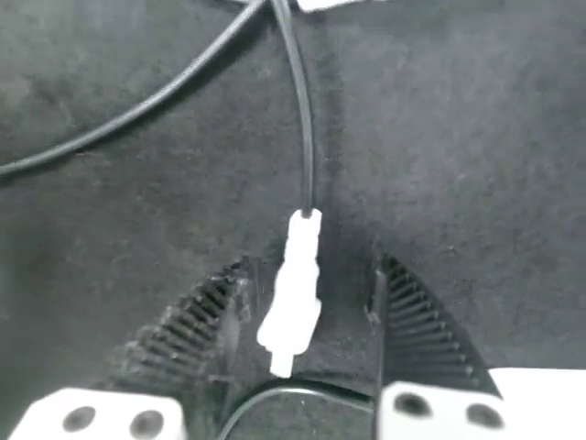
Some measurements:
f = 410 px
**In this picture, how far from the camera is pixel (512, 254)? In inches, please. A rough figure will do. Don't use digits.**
five inches

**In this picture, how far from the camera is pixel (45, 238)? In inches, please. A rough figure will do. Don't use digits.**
five inches

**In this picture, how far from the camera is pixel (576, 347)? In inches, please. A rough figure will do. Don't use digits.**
six inches

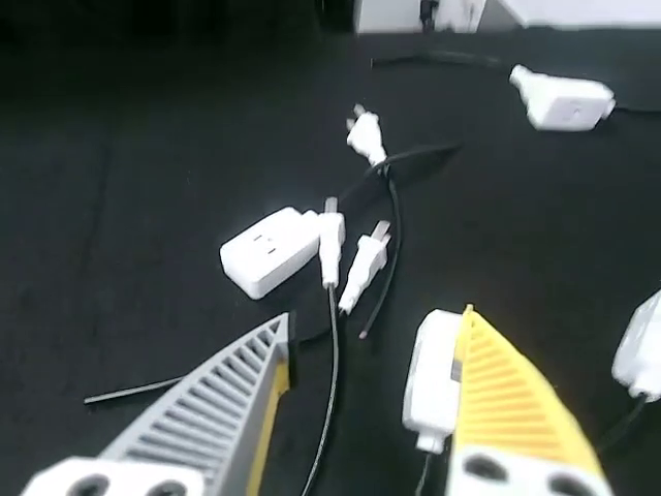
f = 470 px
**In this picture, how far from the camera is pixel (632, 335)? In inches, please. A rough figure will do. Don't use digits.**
nine inches

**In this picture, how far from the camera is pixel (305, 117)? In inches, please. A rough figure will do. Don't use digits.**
thirteen inches

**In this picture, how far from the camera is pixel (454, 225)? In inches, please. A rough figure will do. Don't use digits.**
eleven inches

